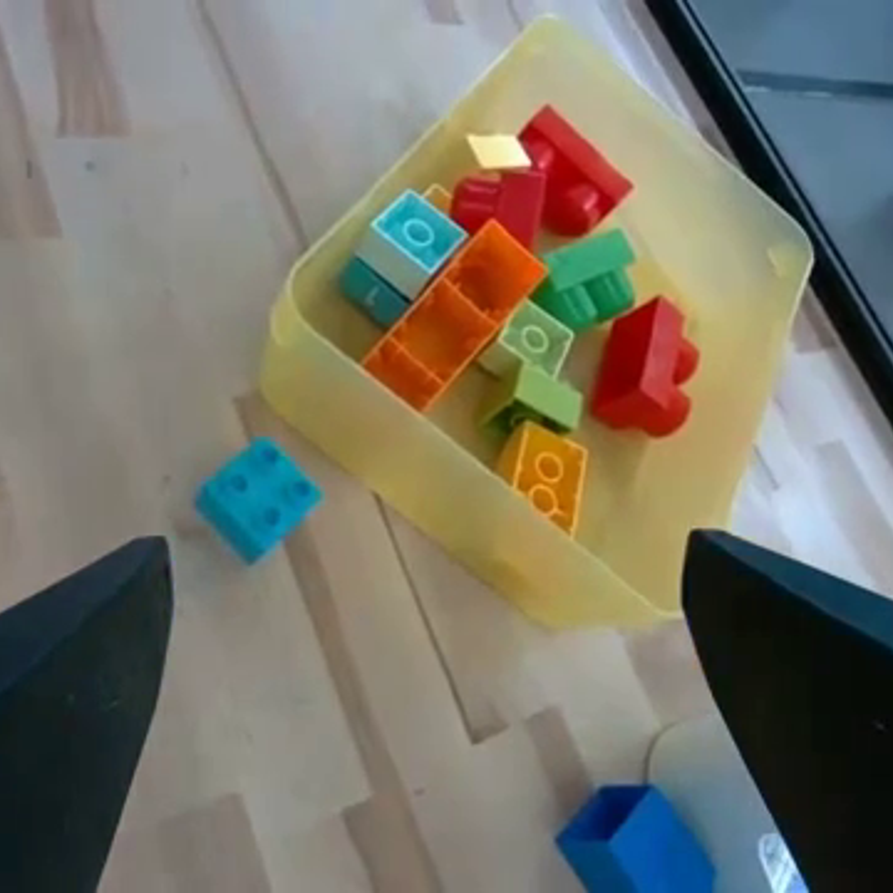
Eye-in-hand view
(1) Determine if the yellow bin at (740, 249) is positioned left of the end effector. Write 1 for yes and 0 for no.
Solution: 0
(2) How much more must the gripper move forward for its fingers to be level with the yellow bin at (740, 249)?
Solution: ~348 mm.
